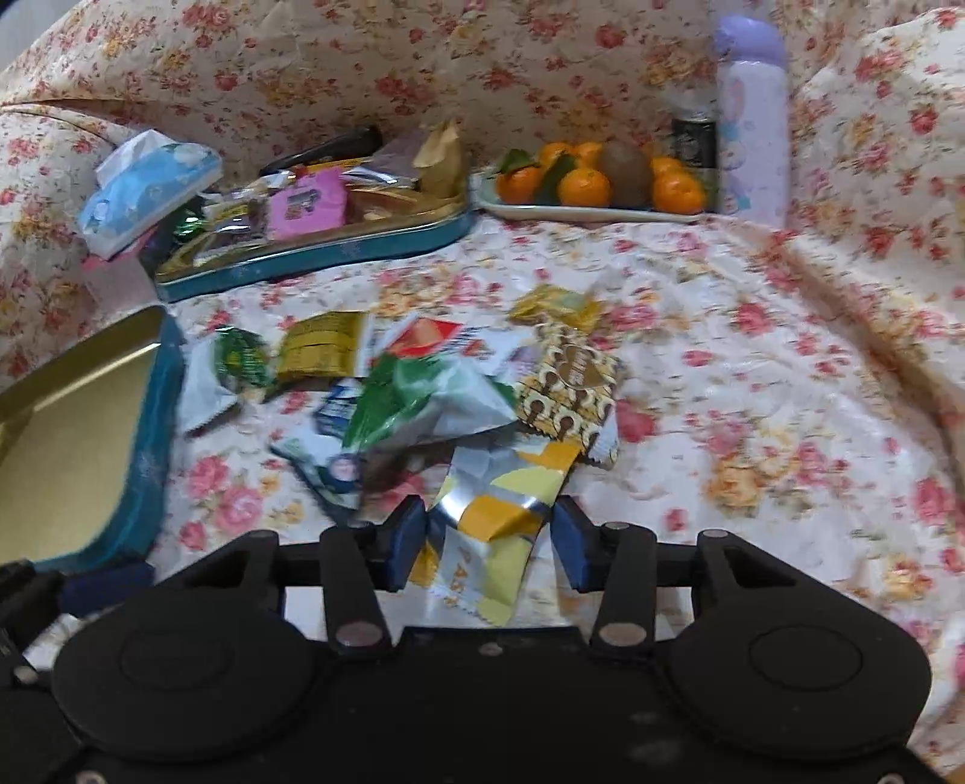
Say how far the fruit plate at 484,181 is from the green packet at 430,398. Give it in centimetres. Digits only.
28.4
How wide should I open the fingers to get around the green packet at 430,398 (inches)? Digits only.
1.4
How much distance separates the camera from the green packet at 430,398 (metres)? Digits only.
0.161
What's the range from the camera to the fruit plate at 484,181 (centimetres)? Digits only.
37.0
